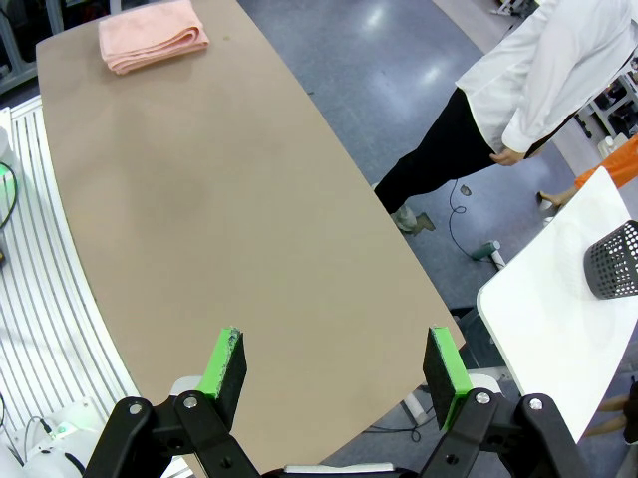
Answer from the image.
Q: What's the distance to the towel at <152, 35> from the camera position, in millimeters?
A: Approximately 706 mm
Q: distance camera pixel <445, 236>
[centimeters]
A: Approximately 191.7 cm
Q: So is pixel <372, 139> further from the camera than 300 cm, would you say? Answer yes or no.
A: No
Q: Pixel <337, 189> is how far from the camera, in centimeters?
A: Approximately 74.9 cm
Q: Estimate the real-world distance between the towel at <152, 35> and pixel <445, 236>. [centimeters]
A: Approximately 169.6 cm
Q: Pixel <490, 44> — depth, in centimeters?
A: Approximately 296.6 cm
